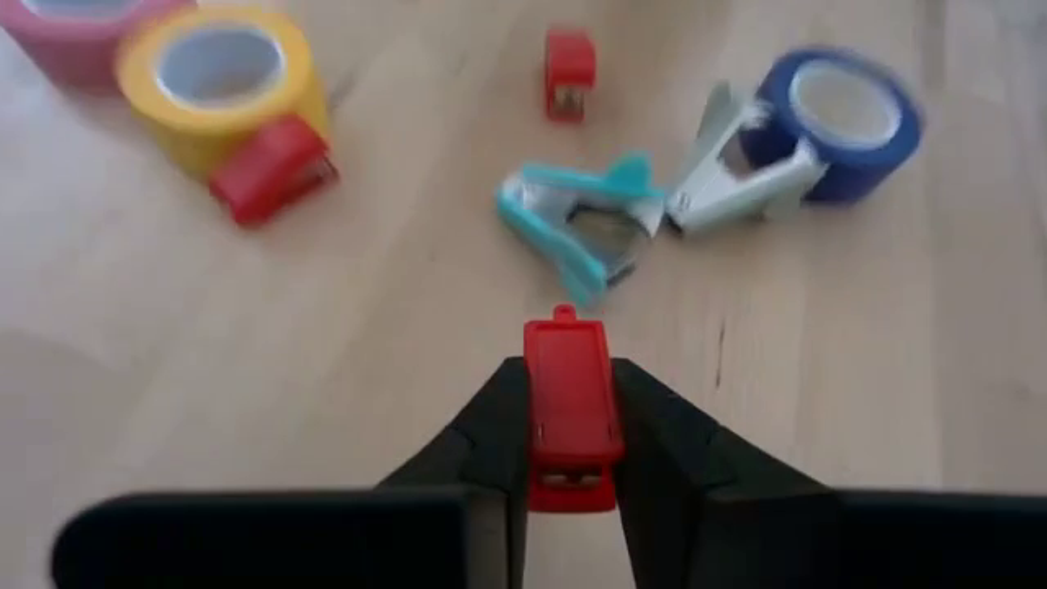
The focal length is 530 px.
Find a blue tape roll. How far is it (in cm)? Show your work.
Position in the image: (862, 164)
Endpoints: (764, 81), (896, 167)
Apparent size = √((896 - 764)² + (167 - 81)²) = 158 px
True size ≈ 5.7 cm
Depth = focal length · true size / apparent size = 530 · 5.7 / 158 = 19.1 cm
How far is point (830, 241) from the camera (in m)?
0.201
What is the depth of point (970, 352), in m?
0.184
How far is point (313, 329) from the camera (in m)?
0.164
